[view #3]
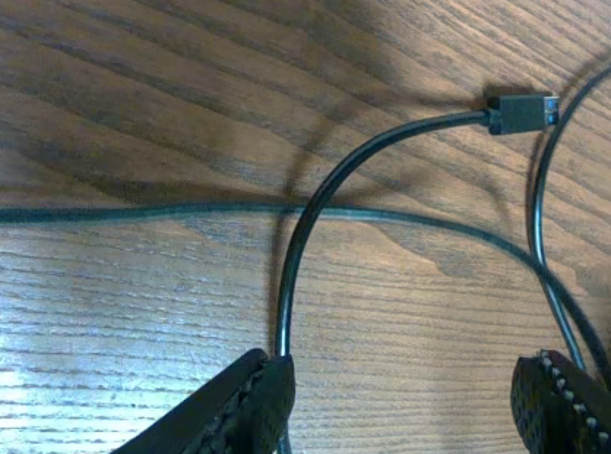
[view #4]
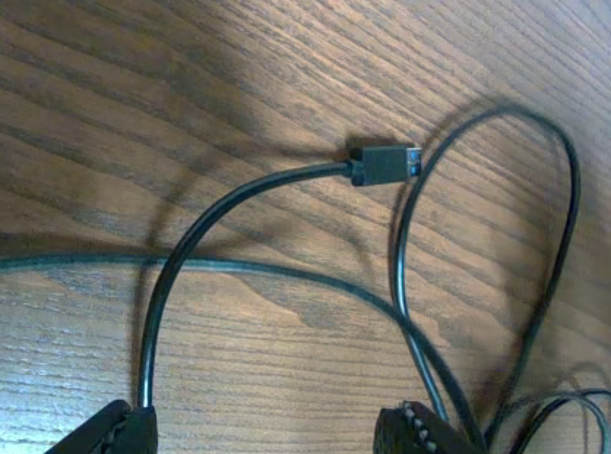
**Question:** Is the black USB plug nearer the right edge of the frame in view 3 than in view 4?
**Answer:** yes

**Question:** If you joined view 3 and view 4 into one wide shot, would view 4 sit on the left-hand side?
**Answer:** no

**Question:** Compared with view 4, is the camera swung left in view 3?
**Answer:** yes

